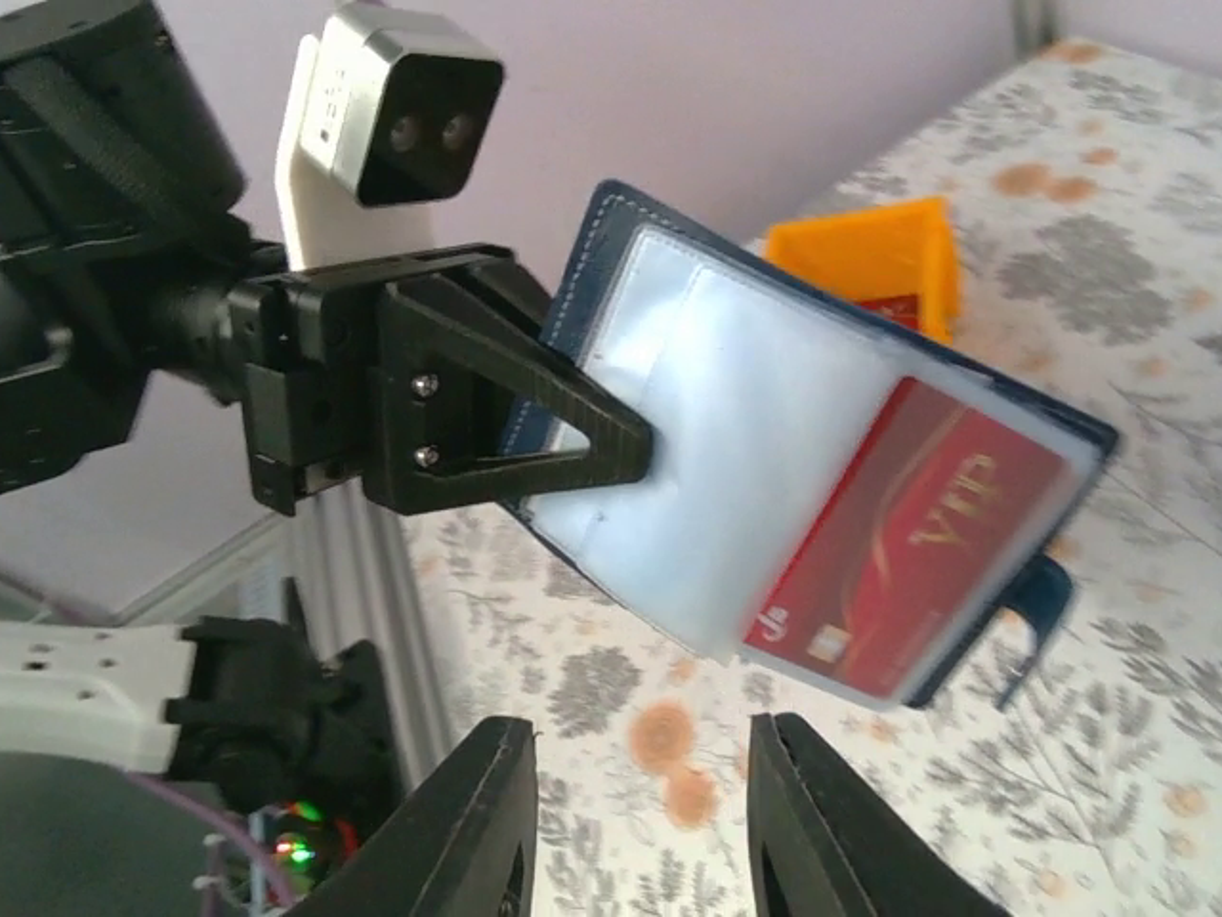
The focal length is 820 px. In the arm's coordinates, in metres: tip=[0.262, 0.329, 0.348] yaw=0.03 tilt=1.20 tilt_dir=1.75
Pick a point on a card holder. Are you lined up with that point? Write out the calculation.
Card holder: pixel (753, 363)
Going straight down, the gripper lands: below the image
Offset right in the image ~ 0.008 m
Offset up in the image ~ 0.111 m
Image right, in the arm's axes = (cos(yaw), sin(yaw)) = (cos(0.03), sin(0.03)) = (1.000, 0.030)
Image up, in the arm's axes = (-sin(yaw), cos(yaw)) = (-0.030, 1.000)
Move = offset right * image right + offset up * image up = 0.008 * (1.000, 0.030) + 0.111 * (-0.030, 1.000) = (0.005, 0.111) m
Target = tip + move = (0.262, 0.329) + (0.005, 0.111) = (0.267, 0.440) m
Distance to move = sqrt(0.005**2 + 0.111**2) = 0.111 m
Lined up (within 0.02 m)? 0.111 >= 0.02, so no
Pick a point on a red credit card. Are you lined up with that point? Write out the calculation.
Red credit card: pixel (949, 478)
Going straight down, the gripper lands: below the image
Offset right in the image ~ 0.045 m
Offset up in the image ~ 0.097 m
Image right, in the arm's axes = (cos(yaw), sin(yaw)) = (cos(0.03), sin(0.03)) = (1.000, 0.030)
Image up, in the arm's axes = (-sin(yaw), cos(yaw)) = (-0.030, 1.000)
Move = offset right * image right + offset up * image up = 0.045 * (1.000, 0.030) + 0.097 * (-0.030, 1.000) = (0.042, 0.098) m
Target = tip + move = (0.262, 0.329) + (0.042, 0.098) = (0.304, 0.427) m
Distance to move = sqrt(0.042**2 + 0.098**2) = 0.107 m
Lined up (within 0.02 m)? 0.107 >= 0.02, so no
